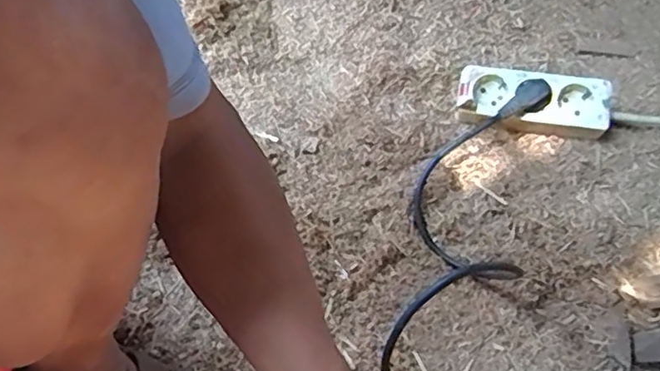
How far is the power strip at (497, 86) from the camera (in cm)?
66.2
